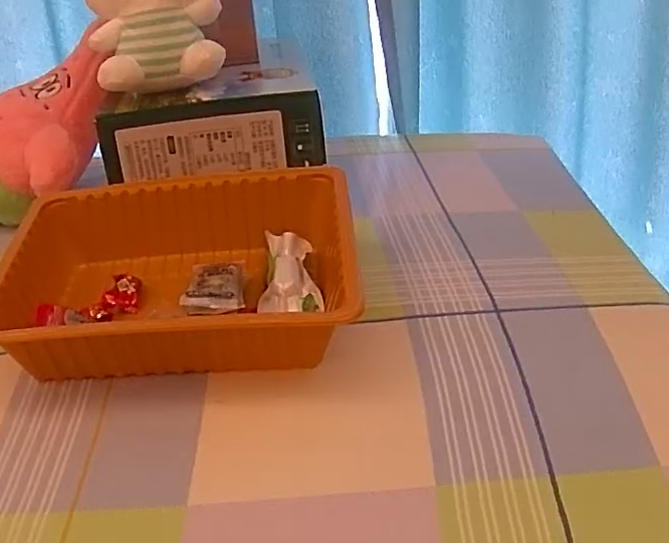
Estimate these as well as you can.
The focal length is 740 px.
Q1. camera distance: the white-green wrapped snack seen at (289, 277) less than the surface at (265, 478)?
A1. No.

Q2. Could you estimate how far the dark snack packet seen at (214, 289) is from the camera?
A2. Around 54.9 centimetres.

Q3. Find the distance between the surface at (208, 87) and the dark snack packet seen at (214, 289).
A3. Around 23.9 centimetres.

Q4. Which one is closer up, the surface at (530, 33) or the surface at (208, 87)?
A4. The surface at (208, 87).

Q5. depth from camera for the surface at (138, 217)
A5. Around 63.9 centimetres.

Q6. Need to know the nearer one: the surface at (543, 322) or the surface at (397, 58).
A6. The surface at (543, 322).

